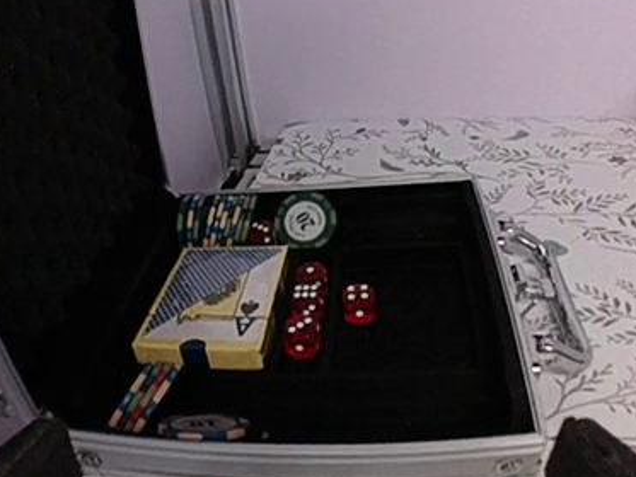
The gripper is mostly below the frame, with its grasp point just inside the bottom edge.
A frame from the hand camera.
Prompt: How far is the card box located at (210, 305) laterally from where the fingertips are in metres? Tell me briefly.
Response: Should be 0.053 m left.

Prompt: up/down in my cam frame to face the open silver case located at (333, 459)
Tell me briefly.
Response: Move the hand down.

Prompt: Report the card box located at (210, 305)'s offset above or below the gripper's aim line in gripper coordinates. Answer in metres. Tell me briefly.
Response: It's 0.103 m down in the gripper's frame.

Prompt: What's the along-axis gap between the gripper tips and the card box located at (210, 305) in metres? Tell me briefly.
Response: Estimated 0.168 m.

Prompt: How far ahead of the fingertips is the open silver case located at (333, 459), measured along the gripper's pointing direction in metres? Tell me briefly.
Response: Close to 0.072 m.

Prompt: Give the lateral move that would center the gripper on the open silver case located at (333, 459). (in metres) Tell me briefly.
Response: Around 0.008 m right.

